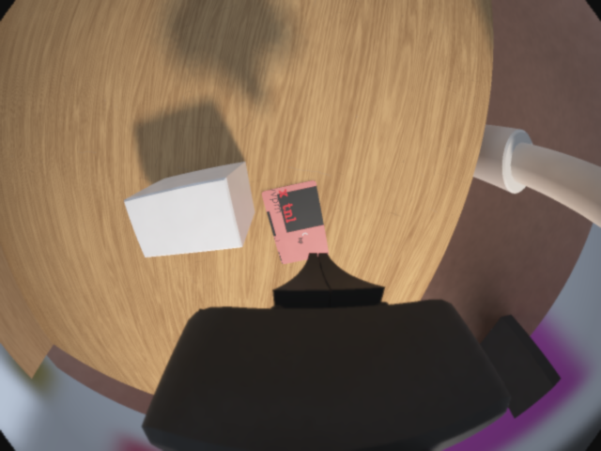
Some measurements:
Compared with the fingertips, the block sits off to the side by 8.3 centimeters left.
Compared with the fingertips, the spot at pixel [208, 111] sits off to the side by 9.4 centimeters left.
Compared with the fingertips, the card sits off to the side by 1.3 centimeters left.
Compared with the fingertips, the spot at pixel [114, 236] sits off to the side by 25.3 centimeters left.
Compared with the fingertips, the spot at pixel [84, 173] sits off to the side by 28.1 centimeters left.
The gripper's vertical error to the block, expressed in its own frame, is 1.9 centimeters up.
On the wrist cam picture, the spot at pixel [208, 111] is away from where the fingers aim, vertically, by 9.4 centimeters up.
